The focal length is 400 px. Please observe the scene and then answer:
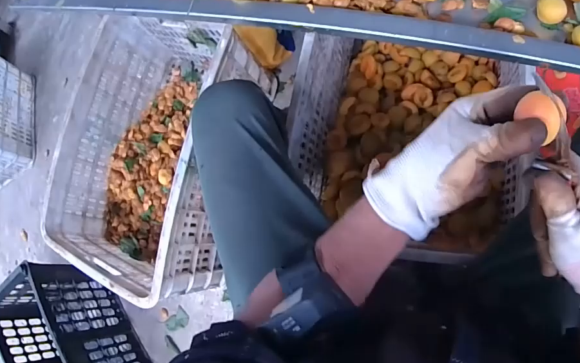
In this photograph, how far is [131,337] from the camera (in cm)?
96.6

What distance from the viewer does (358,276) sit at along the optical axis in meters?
0.30

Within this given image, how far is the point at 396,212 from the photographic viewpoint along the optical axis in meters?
0.28

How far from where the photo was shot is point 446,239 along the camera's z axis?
627mm

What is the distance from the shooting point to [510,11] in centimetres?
38.2

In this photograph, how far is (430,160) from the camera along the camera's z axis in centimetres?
26.0

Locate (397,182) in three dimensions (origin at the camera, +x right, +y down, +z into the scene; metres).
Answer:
(0.077, 0.001, 0.276)

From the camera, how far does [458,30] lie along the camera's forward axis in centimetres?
35.3

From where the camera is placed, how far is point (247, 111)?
0.43 metres

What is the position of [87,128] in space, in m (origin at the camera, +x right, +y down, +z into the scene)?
(-0.480, -0.094, 0.830)

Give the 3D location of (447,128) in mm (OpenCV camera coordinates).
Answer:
(110, -36, 260)

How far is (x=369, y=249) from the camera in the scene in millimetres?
294
